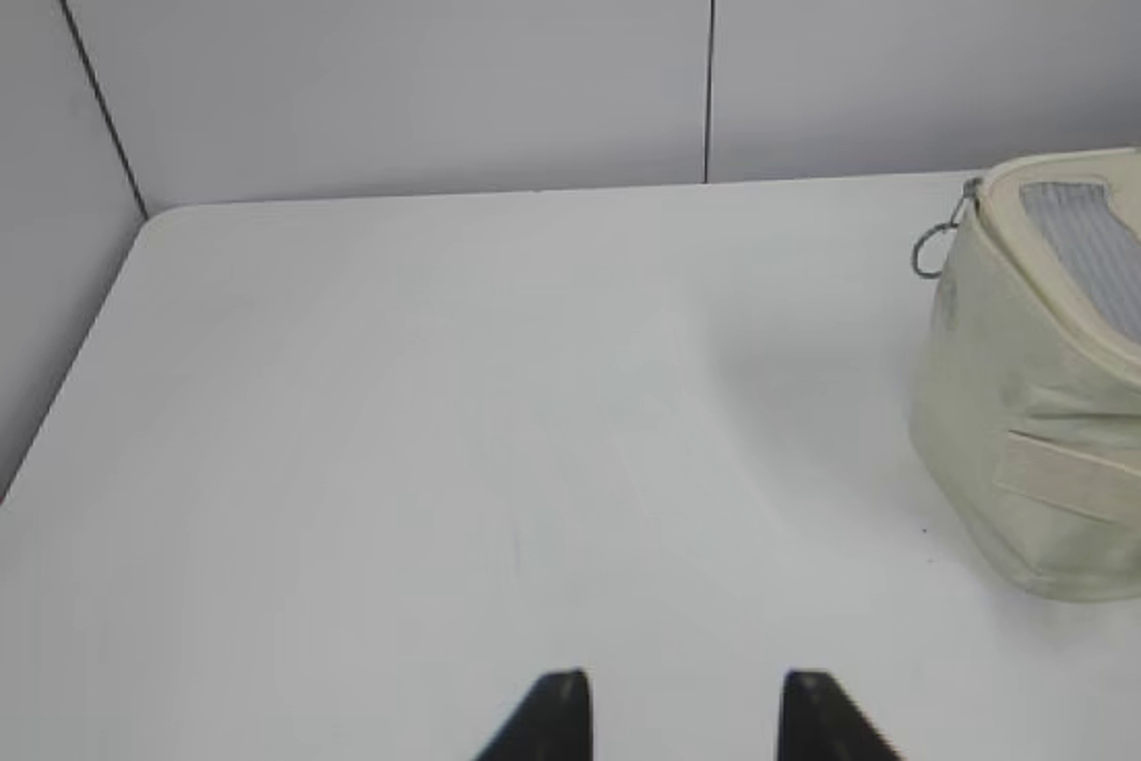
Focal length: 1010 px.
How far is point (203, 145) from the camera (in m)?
0.604
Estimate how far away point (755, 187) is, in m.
0.630
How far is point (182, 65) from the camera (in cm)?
57.2
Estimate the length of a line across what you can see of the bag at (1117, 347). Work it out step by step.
True size ≈ 17.7 cm
Edge pixels: (1117, 149), (1117, 598)
Size in the image = 598 − 149 = 449 px
